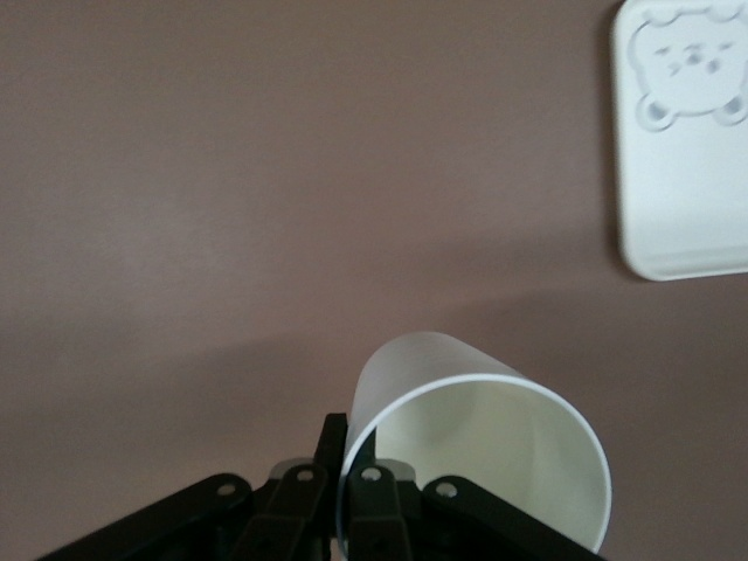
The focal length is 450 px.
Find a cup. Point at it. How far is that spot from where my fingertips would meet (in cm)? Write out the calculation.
Where the fingertips would meet: pixel (349, 456), depth ≈ 16.4 cm
Cup: pixel (450, 411), depth ≈ 20.0 cm
Ahead = object depth - fingertip depth = 20.0 - 16.4 = 3.6 cm
Right of the fingertips ≈ 4.3 cm
Down from the fingertips ≈ -0.6 cm
Total distance = √(ahead² + right² + down²) = √(3.6² + 4.3² + (-0.6)²) = 5.6 cm
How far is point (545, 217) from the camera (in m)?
0.35
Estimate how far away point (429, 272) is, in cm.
35.2
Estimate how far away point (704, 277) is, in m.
0.37
